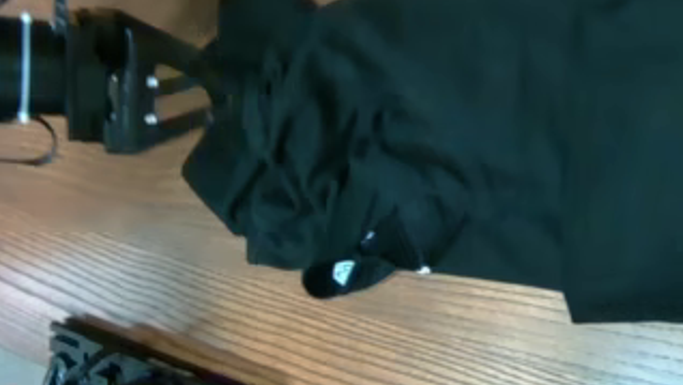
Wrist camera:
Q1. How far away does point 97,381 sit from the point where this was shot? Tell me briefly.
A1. The depth is 62.2cm.

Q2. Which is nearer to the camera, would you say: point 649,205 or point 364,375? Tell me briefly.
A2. Point 649,205 is nearer the lens.

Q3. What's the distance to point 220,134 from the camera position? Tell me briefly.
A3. 51.9cm, roughly.

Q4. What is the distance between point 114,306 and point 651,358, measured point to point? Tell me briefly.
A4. roughly 45.7cm

